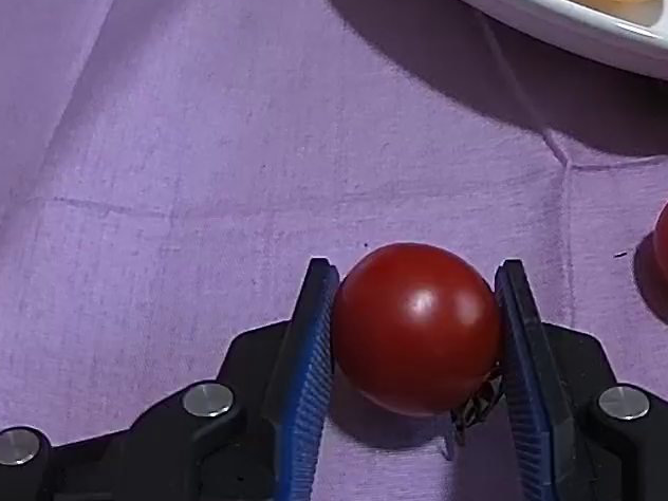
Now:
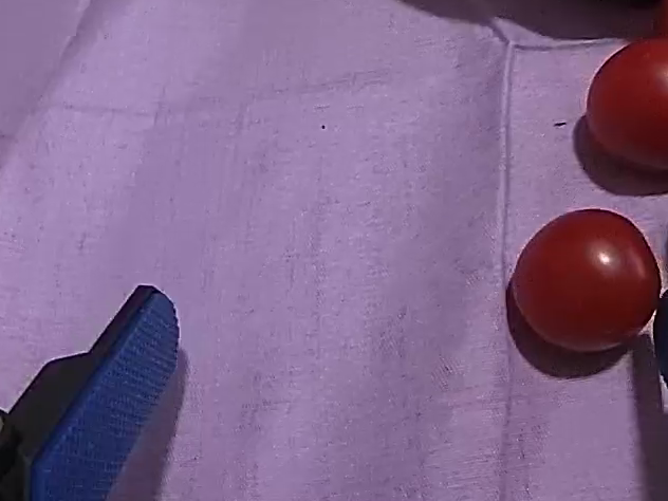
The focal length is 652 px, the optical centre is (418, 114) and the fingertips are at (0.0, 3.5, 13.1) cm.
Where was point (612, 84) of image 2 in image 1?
out of view
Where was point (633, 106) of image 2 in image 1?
out of view
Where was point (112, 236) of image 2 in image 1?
[128, 365]
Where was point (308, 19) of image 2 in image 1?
[339, 111]
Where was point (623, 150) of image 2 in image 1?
out of view
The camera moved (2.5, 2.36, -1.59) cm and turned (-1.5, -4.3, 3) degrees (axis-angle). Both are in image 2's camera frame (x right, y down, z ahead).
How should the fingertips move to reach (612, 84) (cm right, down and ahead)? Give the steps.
Match in image 1: out of view, so can't triangulate
Depth by eye ≈ 13.9 cm
Right of the camera ≈ 4.3 cm
Down from the camera ≈ -0.7 cm
Offset = (right, down, depth) − fingertips = (4.3, -0.7, 13.9) − (0.0, 3.5, 13.1) = (4.3, -4.2, 0.8) cm
Between the fingers? no
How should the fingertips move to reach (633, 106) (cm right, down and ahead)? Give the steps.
Match in image 1: out of view, so can't triangulate
Depth by eye ≈ 13.6 cm
Right of the camera ≈ 4.7 cm
Down from the camera ≈ -0.2 cm
Offset = (right, down, depth) − fingertips = (4.7, -0.2, 13.6) − (0.0, 3.5, 13.1) = (4.7, -3.7, 0.5) cm
Between the fingers? no
